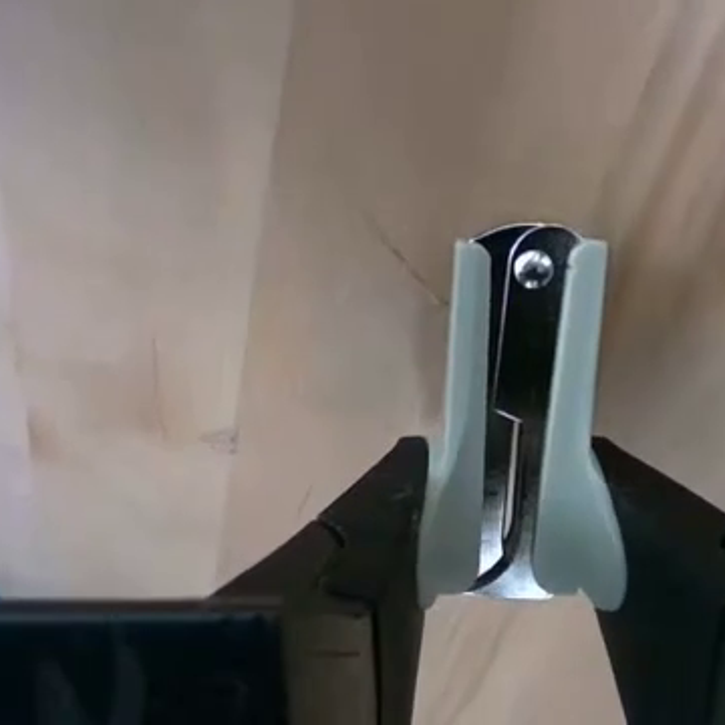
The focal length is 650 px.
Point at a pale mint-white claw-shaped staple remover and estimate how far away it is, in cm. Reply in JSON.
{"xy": [518, 530], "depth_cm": 10.5}
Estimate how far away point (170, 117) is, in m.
0.10
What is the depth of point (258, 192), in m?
0.10
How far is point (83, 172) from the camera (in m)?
0.10
